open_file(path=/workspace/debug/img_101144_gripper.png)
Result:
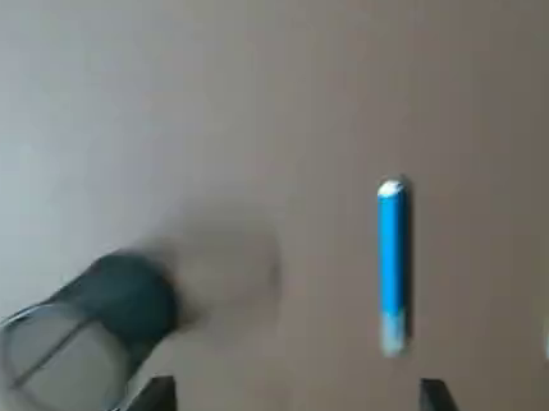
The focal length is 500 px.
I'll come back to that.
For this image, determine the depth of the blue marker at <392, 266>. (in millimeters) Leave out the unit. 362
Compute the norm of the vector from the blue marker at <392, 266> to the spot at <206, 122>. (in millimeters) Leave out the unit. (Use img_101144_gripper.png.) 170
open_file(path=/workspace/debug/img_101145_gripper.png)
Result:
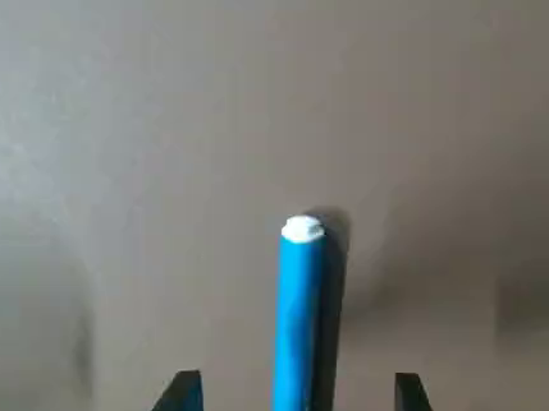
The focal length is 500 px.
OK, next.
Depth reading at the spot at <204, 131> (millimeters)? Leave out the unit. 177
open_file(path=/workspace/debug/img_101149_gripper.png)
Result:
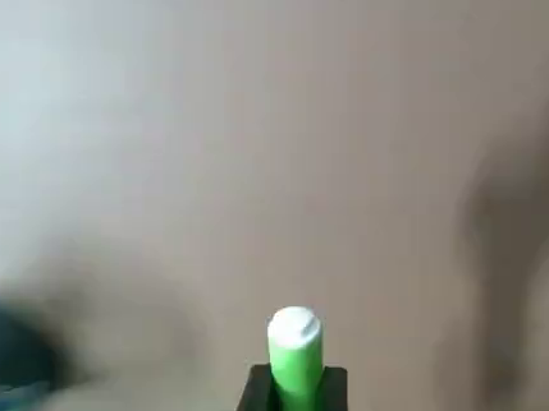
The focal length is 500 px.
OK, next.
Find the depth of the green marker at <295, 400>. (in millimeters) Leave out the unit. 134
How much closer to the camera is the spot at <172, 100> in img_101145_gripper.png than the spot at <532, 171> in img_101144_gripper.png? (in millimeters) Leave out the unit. 153
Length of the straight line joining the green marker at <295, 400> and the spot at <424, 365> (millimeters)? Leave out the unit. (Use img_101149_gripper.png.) 132
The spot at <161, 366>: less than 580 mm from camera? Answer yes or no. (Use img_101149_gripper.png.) yes
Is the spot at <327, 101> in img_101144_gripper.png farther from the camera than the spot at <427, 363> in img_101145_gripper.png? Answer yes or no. yes
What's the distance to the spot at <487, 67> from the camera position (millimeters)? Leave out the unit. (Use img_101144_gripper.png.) 316
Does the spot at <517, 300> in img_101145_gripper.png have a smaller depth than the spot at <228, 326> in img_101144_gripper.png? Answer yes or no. yes
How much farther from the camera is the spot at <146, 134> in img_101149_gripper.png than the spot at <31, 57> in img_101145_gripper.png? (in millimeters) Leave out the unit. 35
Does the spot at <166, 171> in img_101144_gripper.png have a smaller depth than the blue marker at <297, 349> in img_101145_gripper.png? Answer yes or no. no
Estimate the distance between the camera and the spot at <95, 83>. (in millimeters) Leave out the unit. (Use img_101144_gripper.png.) 366
